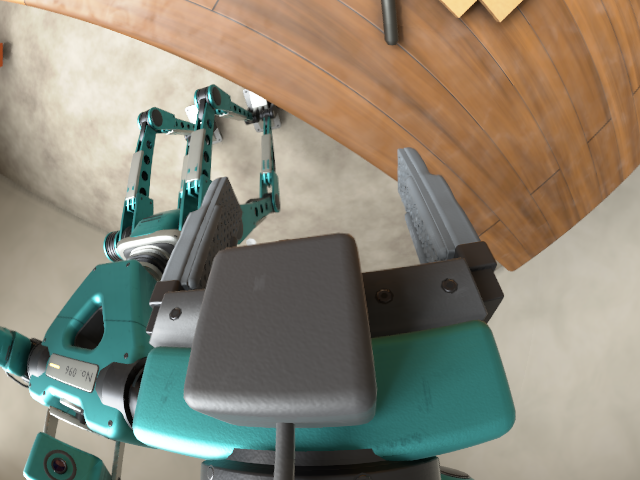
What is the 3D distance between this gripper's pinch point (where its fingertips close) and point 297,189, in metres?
1.266

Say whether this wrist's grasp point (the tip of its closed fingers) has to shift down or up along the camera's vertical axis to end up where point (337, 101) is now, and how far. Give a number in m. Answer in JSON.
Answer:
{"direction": "up", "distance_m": 0.137}

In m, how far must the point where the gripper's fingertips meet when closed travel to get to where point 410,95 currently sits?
0.241

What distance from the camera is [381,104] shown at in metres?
0.316

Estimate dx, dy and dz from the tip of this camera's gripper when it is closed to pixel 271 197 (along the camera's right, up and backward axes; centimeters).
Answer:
(-15.5, 10.5, -74.0)

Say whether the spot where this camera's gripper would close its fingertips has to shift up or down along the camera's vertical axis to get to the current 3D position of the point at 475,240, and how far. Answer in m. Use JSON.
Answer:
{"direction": "down", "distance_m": 0.033}

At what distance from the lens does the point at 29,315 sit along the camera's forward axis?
0.939 m

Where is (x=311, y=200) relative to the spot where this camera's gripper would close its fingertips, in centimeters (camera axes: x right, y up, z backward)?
(-4.1, 17.3, -129.5)

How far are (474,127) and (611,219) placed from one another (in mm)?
1985

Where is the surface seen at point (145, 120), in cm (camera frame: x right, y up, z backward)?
(-50.1, 34.3, -64.4)

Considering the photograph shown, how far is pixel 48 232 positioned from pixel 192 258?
2.114 metres

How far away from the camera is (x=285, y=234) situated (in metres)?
1.632

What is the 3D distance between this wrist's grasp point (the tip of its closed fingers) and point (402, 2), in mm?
255

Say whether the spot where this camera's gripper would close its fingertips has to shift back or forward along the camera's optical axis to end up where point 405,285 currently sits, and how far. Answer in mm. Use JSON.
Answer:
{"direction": "back", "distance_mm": 85}

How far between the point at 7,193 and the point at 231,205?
2444 mm

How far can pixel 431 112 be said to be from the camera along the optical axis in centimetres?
32.1

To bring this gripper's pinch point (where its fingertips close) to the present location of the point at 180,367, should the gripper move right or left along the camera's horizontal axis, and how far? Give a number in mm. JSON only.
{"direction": "left", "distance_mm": 33}

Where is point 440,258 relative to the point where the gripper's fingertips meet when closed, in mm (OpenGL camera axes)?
(45, -40, 63)

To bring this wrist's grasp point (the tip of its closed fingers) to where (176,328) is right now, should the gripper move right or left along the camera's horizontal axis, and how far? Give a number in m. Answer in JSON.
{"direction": "left", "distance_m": 0.039}

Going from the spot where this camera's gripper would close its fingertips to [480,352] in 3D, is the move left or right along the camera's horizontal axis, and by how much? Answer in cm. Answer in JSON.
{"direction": "right", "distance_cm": 3.9}
